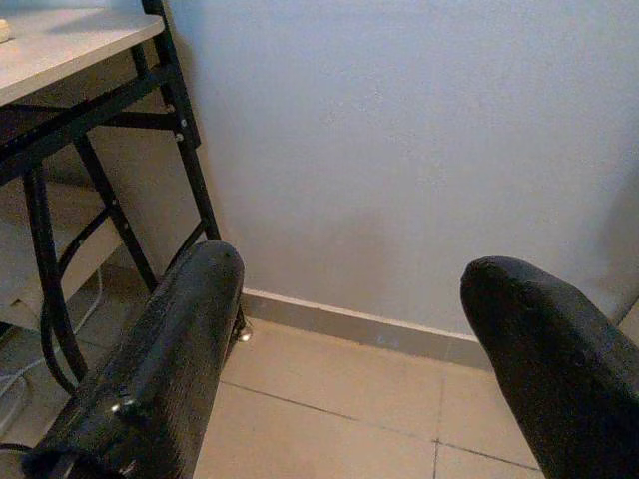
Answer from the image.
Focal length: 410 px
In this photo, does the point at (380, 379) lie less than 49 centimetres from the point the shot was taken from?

No.

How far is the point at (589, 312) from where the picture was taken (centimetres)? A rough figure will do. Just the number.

7

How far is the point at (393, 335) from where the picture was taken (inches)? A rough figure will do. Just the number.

35

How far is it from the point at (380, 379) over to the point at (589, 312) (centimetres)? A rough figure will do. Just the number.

85

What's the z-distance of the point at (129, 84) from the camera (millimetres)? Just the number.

510

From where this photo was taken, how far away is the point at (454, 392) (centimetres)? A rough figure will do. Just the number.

84

